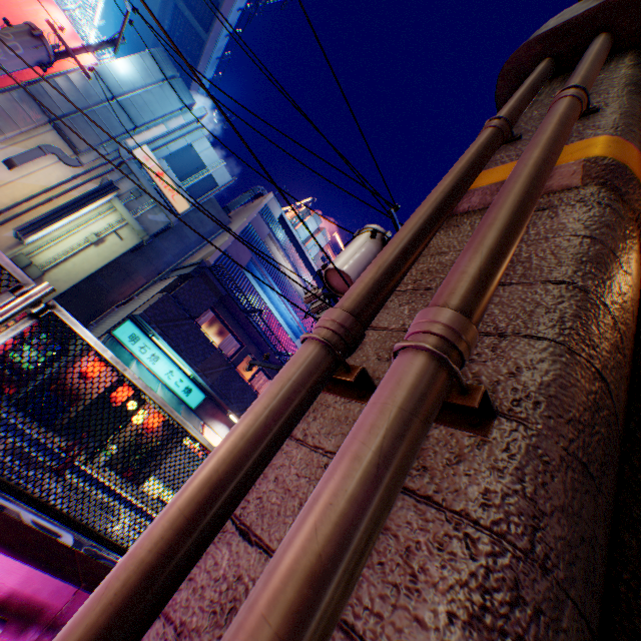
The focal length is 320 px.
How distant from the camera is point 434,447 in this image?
3.90ft

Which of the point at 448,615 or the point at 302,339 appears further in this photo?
the point at 302,339

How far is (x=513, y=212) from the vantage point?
5.04 feet

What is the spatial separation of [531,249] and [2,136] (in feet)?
50.5

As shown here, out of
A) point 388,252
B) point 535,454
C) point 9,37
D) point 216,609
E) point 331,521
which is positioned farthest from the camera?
point 9,37

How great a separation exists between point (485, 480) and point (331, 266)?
18.6 ft

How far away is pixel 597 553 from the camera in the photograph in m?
1.12

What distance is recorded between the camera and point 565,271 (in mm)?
1559

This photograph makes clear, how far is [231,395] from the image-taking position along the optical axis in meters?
13.3

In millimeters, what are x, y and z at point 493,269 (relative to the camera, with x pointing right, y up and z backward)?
(713, 209, -1323)

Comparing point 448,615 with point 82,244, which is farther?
point 82,244

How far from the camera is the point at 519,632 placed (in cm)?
80

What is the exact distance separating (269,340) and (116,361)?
11.9 meters

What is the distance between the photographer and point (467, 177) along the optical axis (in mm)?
2350

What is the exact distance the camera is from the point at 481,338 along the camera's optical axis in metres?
1.48

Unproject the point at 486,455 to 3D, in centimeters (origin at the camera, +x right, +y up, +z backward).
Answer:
(56, -45, -108)

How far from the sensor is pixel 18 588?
2076 millimetres

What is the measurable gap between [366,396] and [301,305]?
18040mm

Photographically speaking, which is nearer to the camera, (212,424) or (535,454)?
(535,454)

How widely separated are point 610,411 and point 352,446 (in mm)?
1194

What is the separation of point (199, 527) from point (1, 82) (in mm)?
16215

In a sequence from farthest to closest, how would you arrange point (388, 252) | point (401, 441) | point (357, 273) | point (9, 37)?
point (9, 37) > point (357, 273) > point (388, 252) > point (401, 441)

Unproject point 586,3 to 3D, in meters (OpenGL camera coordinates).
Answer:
(3.29, 3.92, -3.96)
